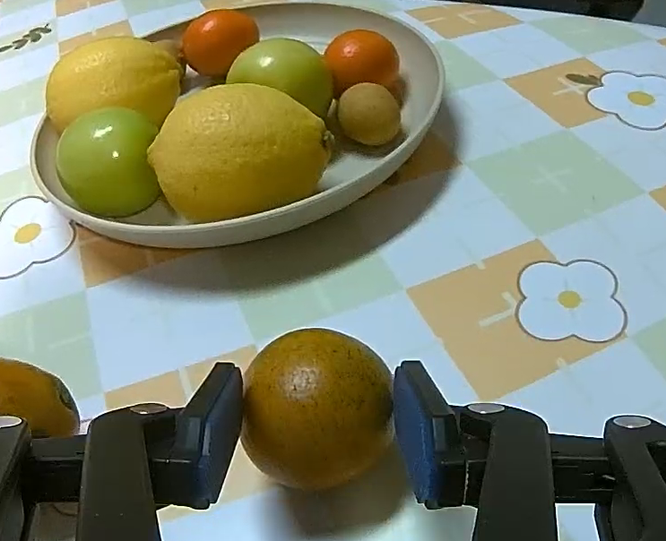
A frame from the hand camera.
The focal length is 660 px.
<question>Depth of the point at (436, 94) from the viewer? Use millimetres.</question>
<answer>About 273 millimetres</answer>
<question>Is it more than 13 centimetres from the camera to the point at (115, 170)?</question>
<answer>Yes</answer>
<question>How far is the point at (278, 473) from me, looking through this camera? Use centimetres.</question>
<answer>About 14.8 centimetres</answer>
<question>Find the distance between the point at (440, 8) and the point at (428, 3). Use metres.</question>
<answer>About 0.014 metres</answer>
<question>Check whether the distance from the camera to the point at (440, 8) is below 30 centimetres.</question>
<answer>No</answer>
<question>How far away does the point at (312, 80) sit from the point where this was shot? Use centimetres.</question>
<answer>About 27.0 centimetres</answer>
